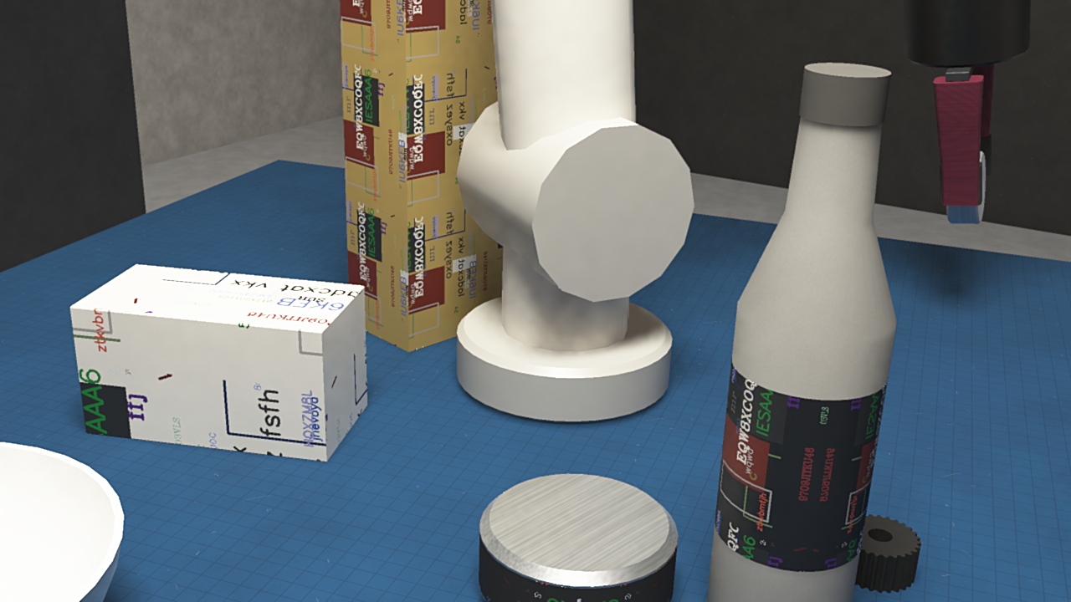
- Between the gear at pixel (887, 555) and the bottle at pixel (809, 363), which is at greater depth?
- the gear
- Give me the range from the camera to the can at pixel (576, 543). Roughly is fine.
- roughly 18 inches
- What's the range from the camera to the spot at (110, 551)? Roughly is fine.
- roughly 16 inches
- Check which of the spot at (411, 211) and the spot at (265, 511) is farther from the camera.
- the spot at (411, 211)
